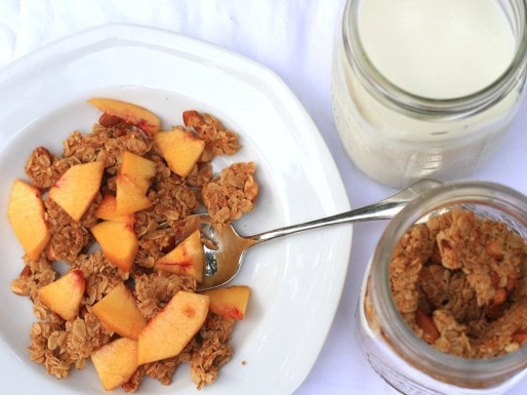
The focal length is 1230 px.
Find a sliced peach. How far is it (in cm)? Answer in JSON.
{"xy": [28, 219], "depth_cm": 67.8}
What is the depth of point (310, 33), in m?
0.712
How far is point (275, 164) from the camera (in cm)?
66.5
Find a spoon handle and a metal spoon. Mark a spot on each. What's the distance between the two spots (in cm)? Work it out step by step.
Spoon handle: at (355, 214), depth ≈ 64.4 cm
Metal spoon: at (236, 245), depth ≈ 67.4 cm
Offset in the image plane ≈ 6.4 cm
Depth offset = 67.4 - 64.4 = 3.0 cm
Distance = √(offset in the image plane² + depth offset²) = √(6.4² + 3.0²) = 7.1 cm
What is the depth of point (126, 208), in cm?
66.3
